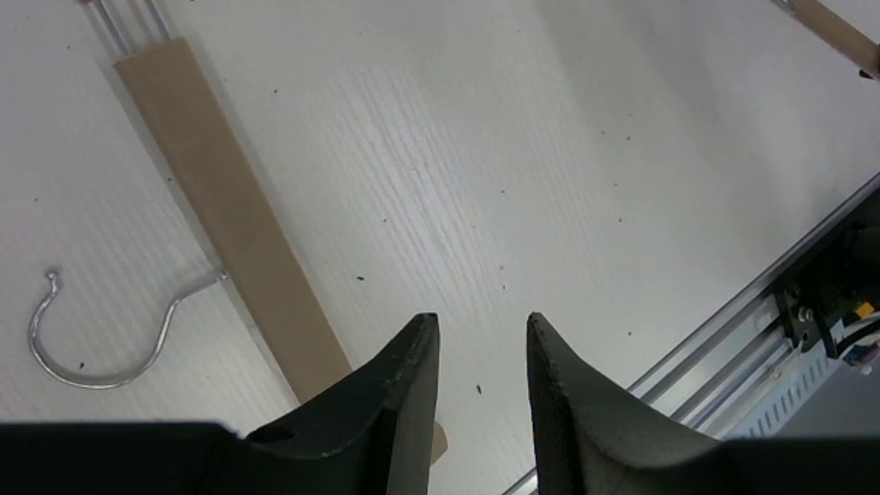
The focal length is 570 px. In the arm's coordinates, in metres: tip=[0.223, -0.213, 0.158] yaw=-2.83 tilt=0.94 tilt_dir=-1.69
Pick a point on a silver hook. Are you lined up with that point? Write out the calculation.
Silver hook: at (63, 374)
Spot straight below the gripper: (332, 281)
Offset right in the image: about -0.110 m
Offset up in the image: about -0.033 m
Image right, in the arm's axes = (cos(yaw), sin(yaw)) = (cos(-2.83), sin(-2.83)) = (-0.952, -0.307)
Image up, in the arm's axes = (-sin(yaw), cos(yaw)) = (0.307, -0.952)
Move = offset right * image right + offset up * image up = -0.110 * (-0.952, -0.307) + (-0.033) * (0.307, -0.952) = (0.095, 0.065) m
Goal = tip + move = (0.223, -0.213) + (0.095, 0.065) = (0.318, -0.148) m
Length of the move = sqrt(0.095^2 + 0.065^2) = 0.115 m
Lined up (within 0.02 m)? 0.115 >= 0.02, so no
